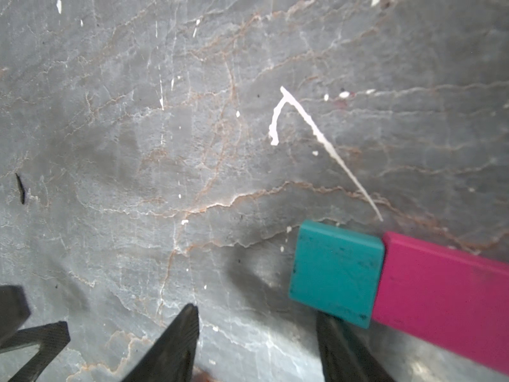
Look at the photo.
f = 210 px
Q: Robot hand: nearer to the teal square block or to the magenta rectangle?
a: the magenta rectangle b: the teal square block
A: b: the teal square block
